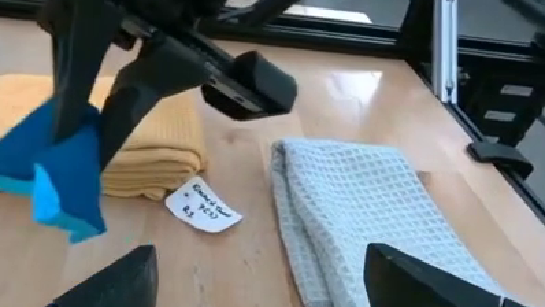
Estimate the camera's range to the spot at pixel (104, 280). No need to be exact. Answer in a sentence.
=> The spot at pixel (104, 280) sits about 3 inches away.
closer one? the spot at pixel (489, 155) / the spot at pixel (514, 237)
Answer in a sentence.
=> The spot at pixel (514, 237) is nearer the lens.
Need to know if the spot at pixel (197, 10) is further from the camera than the spot at pixel (356, 196). Yes or no?
=> No
What is the distance between the spot at pixel (104, 280) and the spot at pixel (197, 10), measured point to point? No need to be exact. Tell me briefly.
=> roughly 6 inches
Along the viewing direction, how far away is the spot at pixel (392, 7)? No need to be exact. Answer in a sentence.
=> The spot at pixel (392, 7) sits about 128 inches away.
Distance of the spot at pixel (514, 233) from the lens? No need to be exact. Tell me briefly.
=> Somewhere near 15 inches.
How much distance lies between the spot at pixel (514, 233) and the spot at pixel (356, 196), point to point? No need to be exact. Tell me briefly.
=> Around 5 inches.
